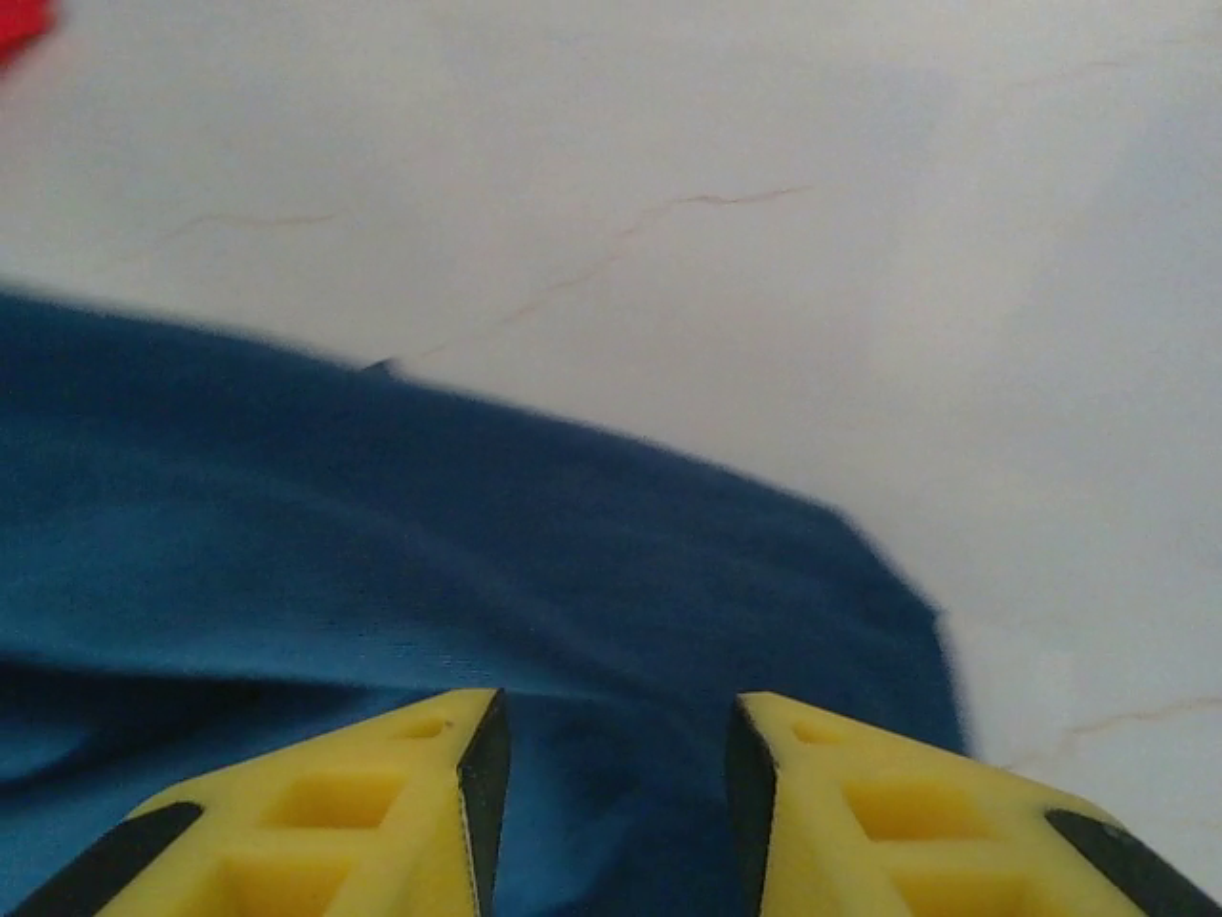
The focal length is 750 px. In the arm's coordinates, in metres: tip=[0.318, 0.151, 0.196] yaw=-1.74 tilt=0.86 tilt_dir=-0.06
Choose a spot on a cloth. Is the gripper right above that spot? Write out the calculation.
Cloth: at (569, 577)
Spot straight below the gripper: (674, 749)
Error right in the image ≈ -0.037 m
Error up in the image ≈ 0.059 m
Image right, in the arm's axes = (cos(yaw), sin(yaw)) = (cos(-1.74), sin(-1.74)) = (-0.168, -0.986)
Image up, in the arm's axes = (-sin(yaw), cos(yaw)) = (0.986, -0.168)
Move = error right · image right + error up · image up = -0.037 · (-0.168, -0.986) + 0.059 · (0.986, -0.168) = (0.064, 0.027) m
New position = tip + move = (0.318, 0.151) + (0.064, 0.027) = (0.382, 0.178) m
Length of the move = √(0.064² + 0.027²) = 0.069 m
Lined up (within 0.02 m)? 0.069 ≥ 0.02, so no
